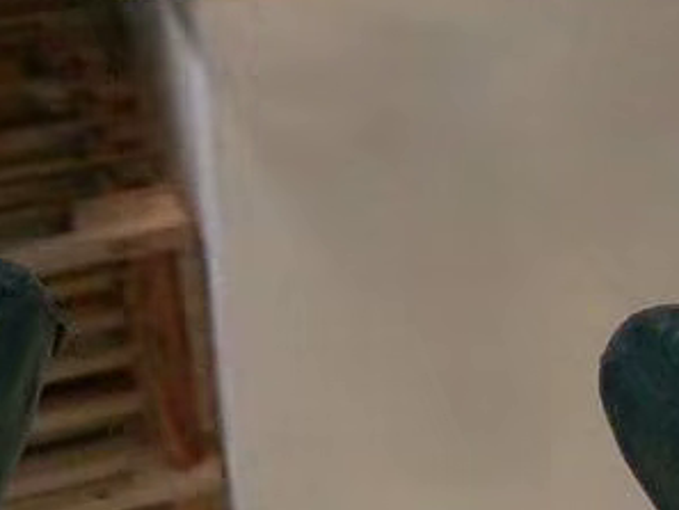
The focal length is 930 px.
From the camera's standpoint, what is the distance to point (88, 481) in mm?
535

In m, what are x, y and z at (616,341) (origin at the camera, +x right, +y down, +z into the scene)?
(0.030, 0.010, 0.105)

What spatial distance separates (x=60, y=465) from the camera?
53.2cm

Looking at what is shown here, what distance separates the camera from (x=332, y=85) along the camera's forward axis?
39.1 centimetres

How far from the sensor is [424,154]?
42.9 cm

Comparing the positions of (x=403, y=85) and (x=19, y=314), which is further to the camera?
(x=403, y=85)

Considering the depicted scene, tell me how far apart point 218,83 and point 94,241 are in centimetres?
10.5

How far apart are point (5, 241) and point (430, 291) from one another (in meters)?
0.213

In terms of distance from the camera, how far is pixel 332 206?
42.9 centimetres

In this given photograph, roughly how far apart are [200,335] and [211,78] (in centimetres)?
14.6

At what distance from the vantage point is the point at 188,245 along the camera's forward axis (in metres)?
0.438

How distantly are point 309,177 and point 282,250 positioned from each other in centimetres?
4.0

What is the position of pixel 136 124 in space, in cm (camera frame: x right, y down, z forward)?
(-11.4, -7.3, 50.9)

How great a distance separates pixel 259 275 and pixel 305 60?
109 millimetres

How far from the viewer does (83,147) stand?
1.664 ft

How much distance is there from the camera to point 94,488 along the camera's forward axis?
53.6 cm

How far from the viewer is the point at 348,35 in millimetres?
379

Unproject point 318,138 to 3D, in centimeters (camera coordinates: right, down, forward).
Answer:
(-0.9, -5.1, 40.4)

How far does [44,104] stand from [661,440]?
514 mm

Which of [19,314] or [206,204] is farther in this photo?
[206,204]
